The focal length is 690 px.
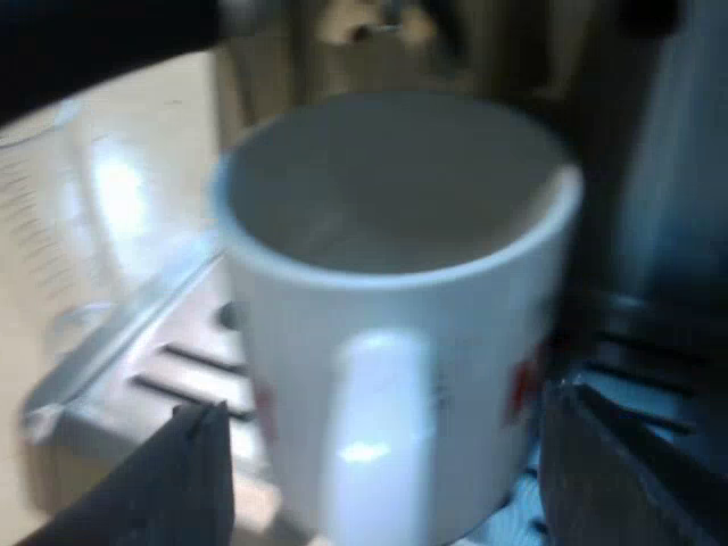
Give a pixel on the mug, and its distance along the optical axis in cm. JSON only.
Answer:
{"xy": [397, 193], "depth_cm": 19.2}

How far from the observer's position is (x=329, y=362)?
140 mm

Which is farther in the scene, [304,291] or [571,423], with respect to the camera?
[304,291]

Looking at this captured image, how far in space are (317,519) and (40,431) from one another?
107 mm

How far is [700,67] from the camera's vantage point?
0.634ft

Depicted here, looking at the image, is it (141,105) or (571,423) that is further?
(141,105)

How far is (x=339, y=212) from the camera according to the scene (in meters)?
0.19

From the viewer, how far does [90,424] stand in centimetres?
22.8

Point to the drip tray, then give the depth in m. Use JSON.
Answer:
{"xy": [148, 364], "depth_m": 0.244}

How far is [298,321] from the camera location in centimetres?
13.7

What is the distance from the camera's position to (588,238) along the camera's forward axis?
0.804ft

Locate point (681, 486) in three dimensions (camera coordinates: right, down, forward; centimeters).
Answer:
(3.4, 2.2, 7.7)

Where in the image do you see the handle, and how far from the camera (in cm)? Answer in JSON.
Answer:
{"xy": [375, 432], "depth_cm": 11.8}

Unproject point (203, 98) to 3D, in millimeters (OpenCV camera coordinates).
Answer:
(-130, -143, 533)

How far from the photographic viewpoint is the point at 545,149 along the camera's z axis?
0.17 m

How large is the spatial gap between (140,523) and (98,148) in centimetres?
44.6

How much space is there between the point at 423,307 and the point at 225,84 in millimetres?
169

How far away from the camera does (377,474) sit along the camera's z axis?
115 millimetres

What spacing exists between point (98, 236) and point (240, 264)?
296 millimetres

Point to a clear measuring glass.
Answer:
(57,228)

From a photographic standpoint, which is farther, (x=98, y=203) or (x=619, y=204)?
(x=98, y=203)
